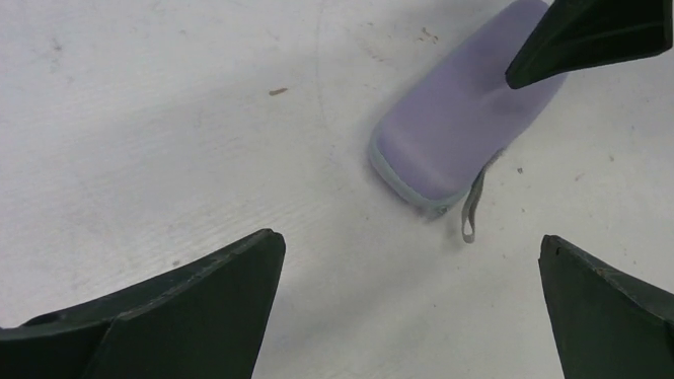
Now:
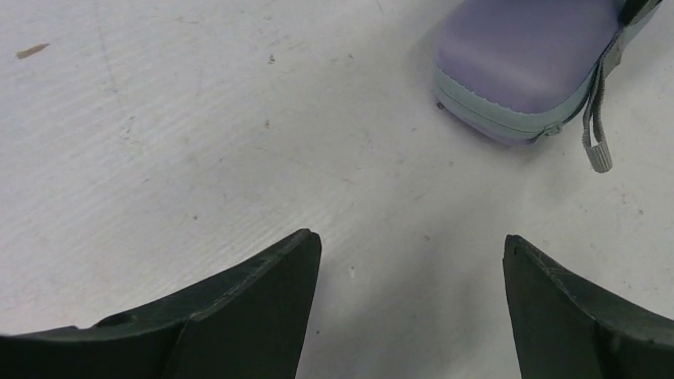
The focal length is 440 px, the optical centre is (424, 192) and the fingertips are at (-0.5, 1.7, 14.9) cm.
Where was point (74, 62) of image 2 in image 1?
[302, 103]
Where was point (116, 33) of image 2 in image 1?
[327, 88]
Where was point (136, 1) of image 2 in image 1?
[341, 68]
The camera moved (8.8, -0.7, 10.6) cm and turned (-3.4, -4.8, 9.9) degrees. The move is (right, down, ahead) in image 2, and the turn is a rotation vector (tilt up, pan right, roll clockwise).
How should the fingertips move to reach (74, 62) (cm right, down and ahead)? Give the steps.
In image 1: (302, 103)
Lens distortion: small
With the camera's turn undone = (302, 103) rotated by (3.4, 4.8, -9.9) degrees = (324, 97)
Parallax in x = 324 - 74 = 250 px
Pixels from centre = 324 - 424 = -100 px
Depth = (focal length * move right - pixels from centre * move ahead) / parallax = (440 * 8.8 - (-100) * 10.6) / 250 = (3872 - (-1060)) / 250 = 4932 / 250 = 19.7 cm
Right of the camera ≈ -15.9 cm
Down from the camera ≈ -5.9 cm
From the fingertips = (right, down, depth) - fingertips = (-15.9, -5.9, 19.7) - (-0.5, 1.7, 14.9) = (-15.4, -7.6, 4.8) cm
Between the fingers? no
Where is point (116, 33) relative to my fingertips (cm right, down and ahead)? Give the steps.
In image 1: (327, 88)
Lens distortion: small
With the camera's turn undone = (327, 88) rotated by (3.4, 4.8, -9.9) degrees = (345, 77)
Parallax in x = 345 - 116 = 229 px
Pixels from centre = 345 - 424 = -79 px
Depth = (focal length * move right - pixels from centre * move ahead) / parallax = (440 * 8.8 - (-79) * 10.6) / 229 = (3872 - (-837.4)) / 229 = 4709.4 / 229 = 20.6 cm
Right of the camera ≈ -14.7 cm
Down from the camera ≈ -7.5 cm
From the fingertips = (right, down, depth) - fingertips = (-14.7, -7.5, 20.6) - (-0.5, 1.7, 14.9) = (-14.2, -9.2, 5.7) cm
Between the fingers? no
